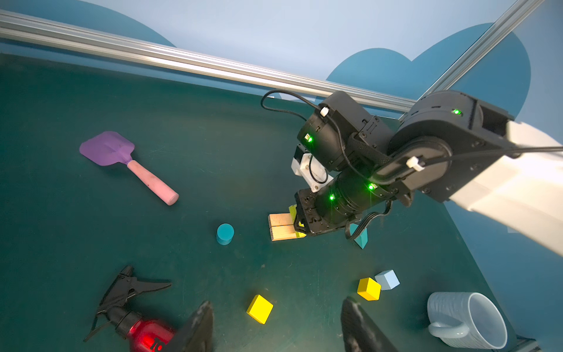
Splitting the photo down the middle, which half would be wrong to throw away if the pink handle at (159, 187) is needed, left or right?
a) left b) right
a)
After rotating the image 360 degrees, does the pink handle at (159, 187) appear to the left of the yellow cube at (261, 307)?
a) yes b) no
a)
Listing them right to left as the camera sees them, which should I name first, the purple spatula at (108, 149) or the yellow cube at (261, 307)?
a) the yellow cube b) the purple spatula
a)
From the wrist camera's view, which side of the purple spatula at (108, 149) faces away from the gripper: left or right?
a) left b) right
a)
